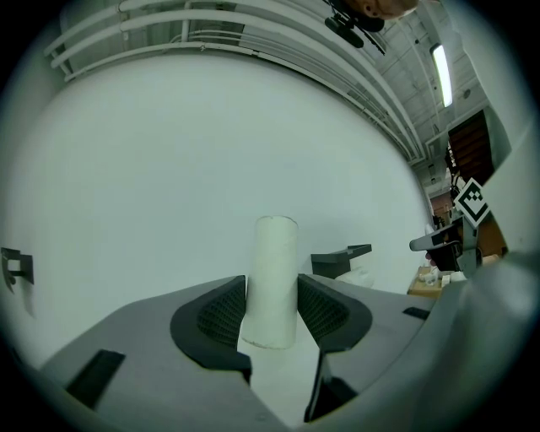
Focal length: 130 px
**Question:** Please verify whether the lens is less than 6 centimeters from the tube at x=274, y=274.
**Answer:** No

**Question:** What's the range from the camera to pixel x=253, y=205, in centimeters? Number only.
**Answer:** 32.7

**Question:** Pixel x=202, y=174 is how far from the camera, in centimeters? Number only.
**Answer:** 29.8

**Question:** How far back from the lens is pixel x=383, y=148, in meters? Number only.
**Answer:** 1.102

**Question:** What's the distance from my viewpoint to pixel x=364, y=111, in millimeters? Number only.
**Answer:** 1169

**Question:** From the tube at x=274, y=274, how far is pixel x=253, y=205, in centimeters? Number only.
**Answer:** 23.9

